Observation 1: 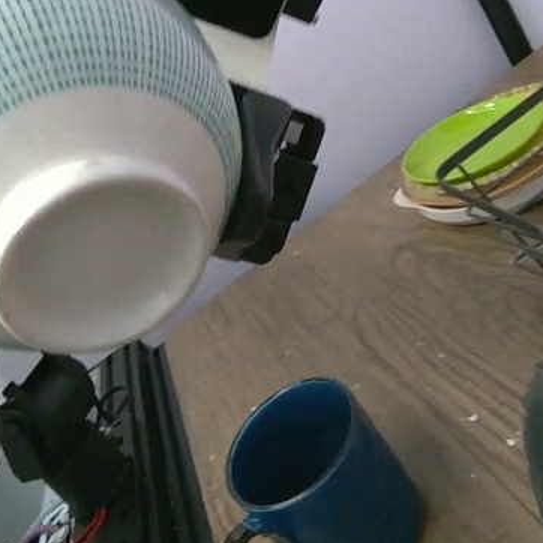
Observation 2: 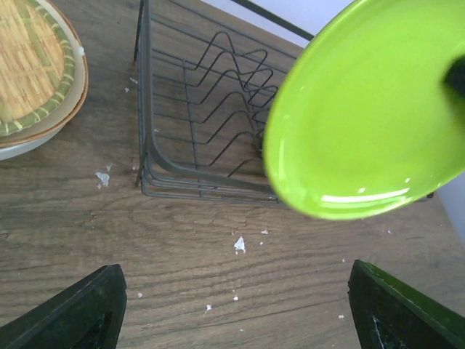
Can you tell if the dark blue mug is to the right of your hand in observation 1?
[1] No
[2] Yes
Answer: 2
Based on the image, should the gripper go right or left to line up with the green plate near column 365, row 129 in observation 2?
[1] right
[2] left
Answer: 1
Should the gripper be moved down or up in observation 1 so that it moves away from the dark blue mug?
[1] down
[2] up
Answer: 2
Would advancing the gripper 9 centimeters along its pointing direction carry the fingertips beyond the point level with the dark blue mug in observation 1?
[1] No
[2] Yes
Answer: 1
